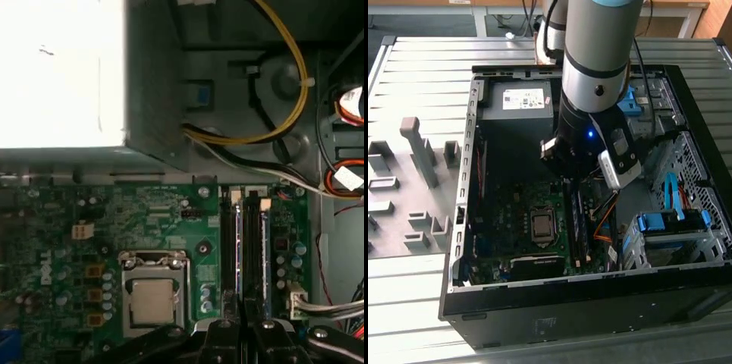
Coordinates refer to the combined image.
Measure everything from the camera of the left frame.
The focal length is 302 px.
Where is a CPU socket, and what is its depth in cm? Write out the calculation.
Position in the image: (153, 298)
Edge pixels: (122, 294), (189, 290)
Span in pixels = √((189 − 122)² + (294 − 290)²) = 67 px
Real span ≈ 5.0 cm
Depth = focal length × real span / span in pixels = 302 × 5.0 / 67 = 22.5 cm
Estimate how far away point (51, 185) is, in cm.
23.2
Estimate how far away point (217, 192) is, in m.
0.229
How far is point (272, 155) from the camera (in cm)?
23.9
